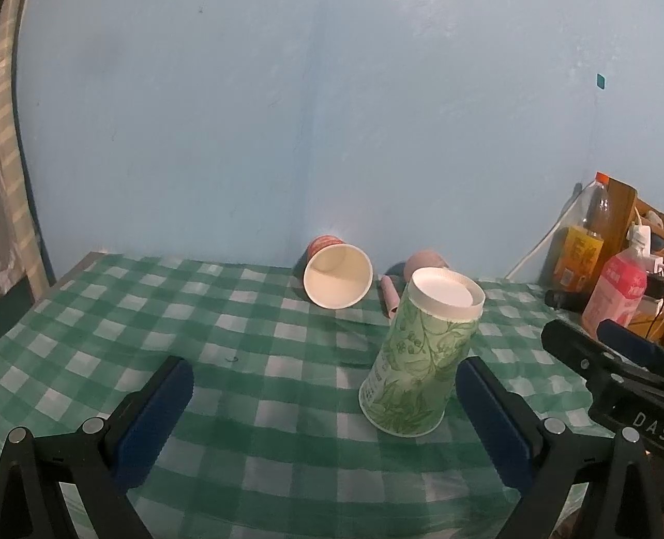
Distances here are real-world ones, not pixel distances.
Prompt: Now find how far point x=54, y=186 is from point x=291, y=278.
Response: Roughly 18.1 in in a straight line.

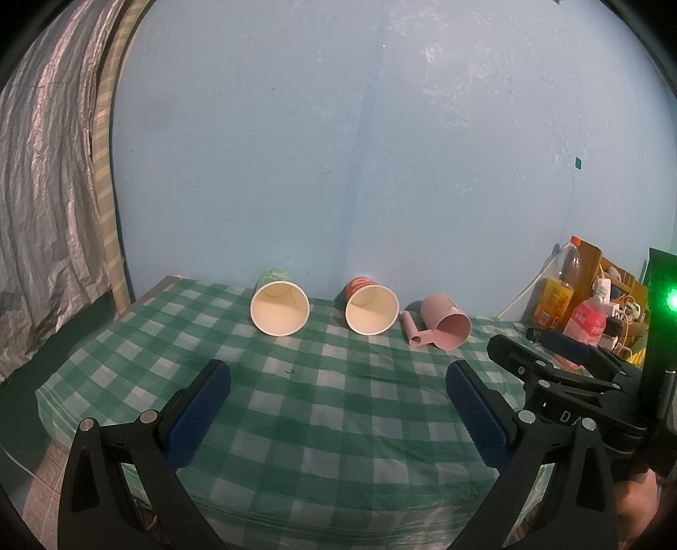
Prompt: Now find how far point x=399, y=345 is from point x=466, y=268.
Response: Roughly 9.4 in in a straight line.

